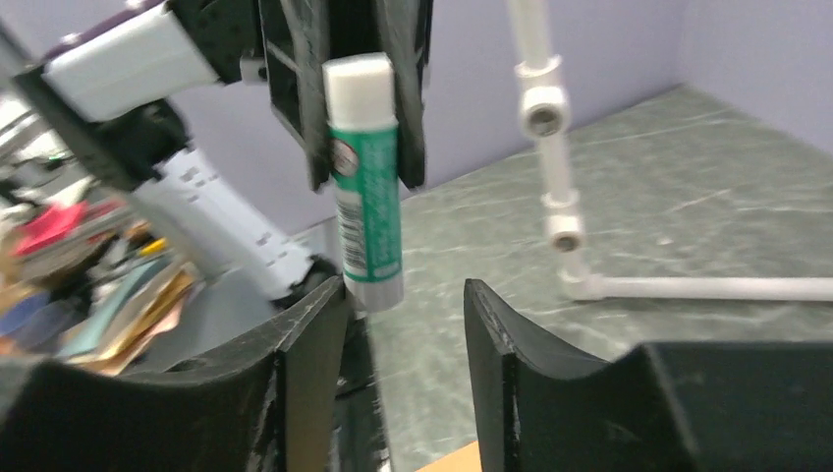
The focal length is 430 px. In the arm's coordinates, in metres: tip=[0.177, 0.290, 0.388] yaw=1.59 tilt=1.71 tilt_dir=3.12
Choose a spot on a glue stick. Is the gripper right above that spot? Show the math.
Glue stick: at (357, 74)
Spot straight below the gripper: (407, 287)
Offset right in the image ≈ 0.011 m, ignoring height (the point only appears left of the landing spot because of the viewpoint)
Offset up in the image ≈ 0.006 m
Image right, in the arm's axes = (cos(yaw), sin(yaw)) = (cos(1.59), sin(1.59)) = (-0.019, 1.000)
Image up, in the arm's axes = (-sin(yaw), cos(yaw)) = (-1.000, -0.019)
Move = offset right · image right + offset up · image up = 0.011 · (-0.019, 1.000) + 0.006 · (-1.000, -0.019) = (-0.006, 0.011) m
Target = tip + move = (0.177, 0.290) + (-0.006, 0.011) = (0.171, 0.301) m
Distance to move = √((-0.006)² + 0.011²) = 0.013 m
Lined up (within 0.02 m)? 0.013 < 0.02, so yes
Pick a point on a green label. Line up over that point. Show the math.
Green label: at (362, 149)
Spot straight below the gripper: (407, 287)
Offset right in the image ≈ 0.006 m, ignoring height (the point only appears left of the landing spot because of the viewpoint)
Offset up in the image ≈ 0.001 m
Image right, in the arm's axes = (cos(yaw), sin(yaw)) = (cos(1.59), sin(1.59)) = (-0.019, 1.000)
Image up, in the arm's axes = (-sin(yaw), cos(yaw)) = (-1.000, -0.019)
Move = offset right · image right + offset up · image up = 0.006 · (-0.019, 1.000) + 0.001 · (-1.000, -0.019) = (-0.001, 0.006) m
Target = tip + move = (0.177, 0.290) + (-0.001, 0.006) = (0.176, 0.296) m
Distance to move = √((-0.001)² + 0.006²) = 0.006 m
Lined up before the move (within 0.02 m)? 0.006 < 0.02, so yes
